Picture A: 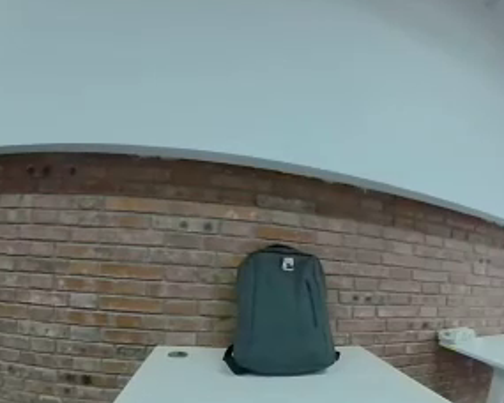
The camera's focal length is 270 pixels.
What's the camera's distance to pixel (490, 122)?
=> 107.3 cm.
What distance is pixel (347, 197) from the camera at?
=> 106.0 cm.
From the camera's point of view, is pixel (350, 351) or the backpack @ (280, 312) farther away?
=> Pixel (350, 351).
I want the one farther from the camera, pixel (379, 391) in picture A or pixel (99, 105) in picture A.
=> Pixel (99, 105) in picture A.
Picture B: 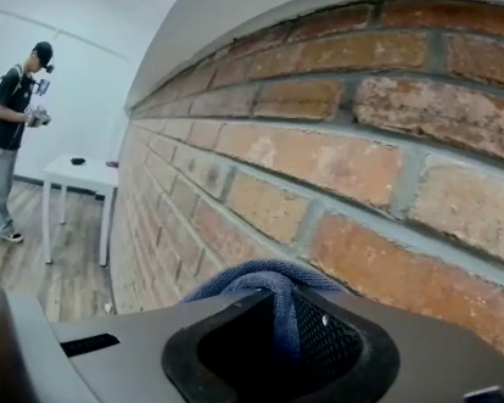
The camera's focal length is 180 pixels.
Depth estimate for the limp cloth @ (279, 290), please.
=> 10.0 cm.
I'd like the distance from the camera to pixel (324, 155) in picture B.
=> 13.9 cm.
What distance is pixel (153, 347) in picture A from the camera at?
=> 86.3 cm.
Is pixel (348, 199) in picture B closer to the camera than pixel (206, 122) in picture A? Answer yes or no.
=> Yes.
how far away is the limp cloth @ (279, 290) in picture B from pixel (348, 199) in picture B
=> 7.9 cm.
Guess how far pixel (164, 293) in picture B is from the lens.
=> 34.5 cm.
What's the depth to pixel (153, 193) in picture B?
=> 48.0 cm.
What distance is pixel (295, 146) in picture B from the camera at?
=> 16.2 cm.
